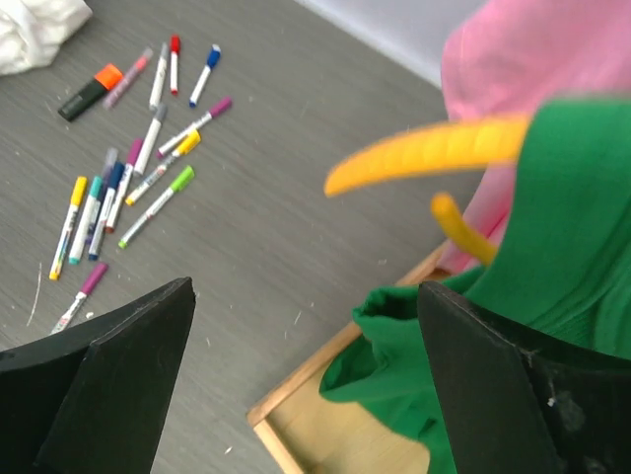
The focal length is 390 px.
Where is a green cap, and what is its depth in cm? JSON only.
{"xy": [187, 175], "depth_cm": 53.8}
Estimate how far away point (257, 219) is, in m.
0.533
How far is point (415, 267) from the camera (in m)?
0.527
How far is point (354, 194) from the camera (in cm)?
55.3
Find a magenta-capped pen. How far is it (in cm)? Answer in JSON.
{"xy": [224, 104], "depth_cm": 57.8}
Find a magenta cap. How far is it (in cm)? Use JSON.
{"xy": [102, 267], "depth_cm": 48.9}
